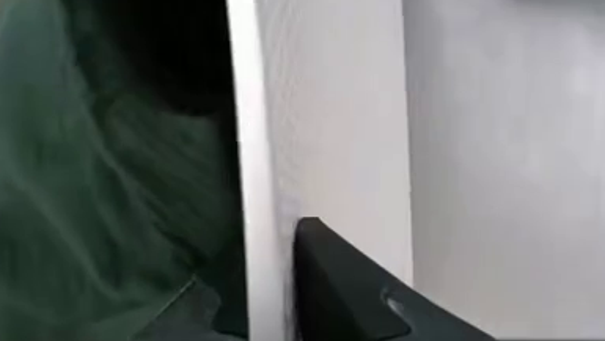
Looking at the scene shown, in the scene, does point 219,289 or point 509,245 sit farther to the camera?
point 509,245

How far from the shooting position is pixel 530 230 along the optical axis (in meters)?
0.30

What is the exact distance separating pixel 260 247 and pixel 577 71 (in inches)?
11.16

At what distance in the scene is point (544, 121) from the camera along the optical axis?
0.31m

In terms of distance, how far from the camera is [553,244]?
29.2 centimetres

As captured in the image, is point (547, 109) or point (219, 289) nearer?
point (219, 289)

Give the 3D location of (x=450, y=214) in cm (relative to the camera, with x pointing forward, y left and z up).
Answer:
(31.5, -8.5, -2.6)

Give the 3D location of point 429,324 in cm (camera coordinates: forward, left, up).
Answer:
(6.5, -1.5, -1.9)

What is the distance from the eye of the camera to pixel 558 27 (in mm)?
313

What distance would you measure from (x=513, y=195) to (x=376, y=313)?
0.855 feet

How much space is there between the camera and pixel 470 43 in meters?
0.33

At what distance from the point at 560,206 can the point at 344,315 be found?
0.26 meters

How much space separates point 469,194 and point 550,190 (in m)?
0.04

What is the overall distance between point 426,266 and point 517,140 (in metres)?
0.09

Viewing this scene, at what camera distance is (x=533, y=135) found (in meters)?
0.31

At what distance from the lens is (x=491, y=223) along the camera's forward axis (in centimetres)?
30.6

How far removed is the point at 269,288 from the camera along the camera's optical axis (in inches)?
2.97

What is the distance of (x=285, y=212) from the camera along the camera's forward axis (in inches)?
3.46

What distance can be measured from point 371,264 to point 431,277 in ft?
0.79

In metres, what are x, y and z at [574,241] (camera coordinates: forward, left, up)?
(0.289, -0.141, -0.037)
